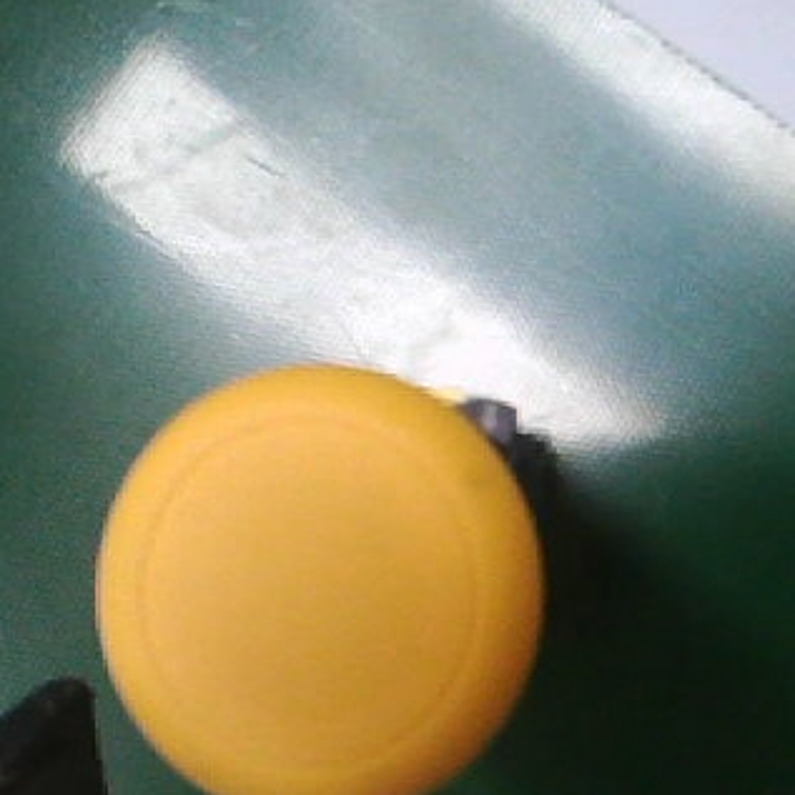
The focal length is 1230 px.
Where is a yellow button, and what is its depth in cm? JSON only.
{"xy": [322, 590], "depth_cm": 10.5}
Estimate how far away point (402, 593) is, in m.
0.10
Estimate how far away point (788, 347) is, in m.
0.17
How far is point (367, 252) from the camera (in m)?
0.18
